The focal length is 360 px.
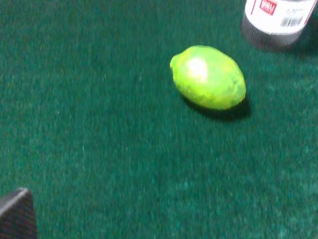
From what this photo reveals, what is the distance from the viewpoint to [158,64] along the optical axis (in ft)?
1.51

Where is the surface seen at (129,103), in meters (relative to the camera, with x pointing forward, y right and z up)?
(0.430, -0.034, 0.019)

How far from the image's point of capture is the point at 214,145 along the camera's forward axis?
1.323 feet

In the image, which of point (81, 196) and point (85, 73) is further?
point (85, 73)

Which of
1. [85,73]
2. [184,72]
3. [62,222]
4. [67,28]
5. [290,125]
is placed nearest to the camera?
[62,222]

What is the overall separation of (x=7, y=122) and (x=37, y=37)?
0.13 metres

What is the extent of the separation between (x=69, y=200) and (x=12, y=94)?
152 mm

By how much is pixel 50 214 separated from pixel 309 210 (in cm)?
25.9

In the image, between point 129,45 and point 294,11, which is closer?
point 294,11

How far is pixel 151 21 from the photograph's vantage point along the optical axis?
19.66 inches

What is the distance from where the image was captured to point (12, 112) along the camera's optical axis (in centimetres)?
42.2

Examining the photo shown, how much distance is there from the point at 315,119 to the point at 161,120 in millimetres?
179

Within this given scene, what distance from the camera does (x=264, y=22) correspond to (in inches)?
17.45

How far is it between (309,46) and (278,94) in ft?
0.31

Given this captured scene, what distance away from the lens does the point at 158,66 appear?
1.506ft

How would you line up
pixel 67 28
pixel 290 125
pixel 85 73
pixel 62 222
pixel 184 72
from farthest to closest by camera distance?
pixel 67 28 > pixel 85 73 > pixel 290 125 > pixel 184 72 > pixel 62 222

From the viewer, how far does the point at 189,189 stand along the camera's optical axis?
1.237ft

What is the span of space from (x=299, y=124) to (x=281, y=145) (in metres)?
0.04

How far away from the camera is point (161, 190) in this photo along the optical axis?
14.81 inches

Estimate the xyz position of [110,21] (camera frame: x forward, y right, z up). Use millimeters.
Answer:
(498, -65, 133)

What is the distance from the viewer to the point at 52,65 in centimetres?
45.9

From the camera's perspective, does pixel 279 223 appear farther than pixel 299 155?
No

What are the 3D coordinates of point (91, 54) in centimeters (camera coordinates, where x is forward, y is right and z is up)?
(46.8, -8.7, 8.3)
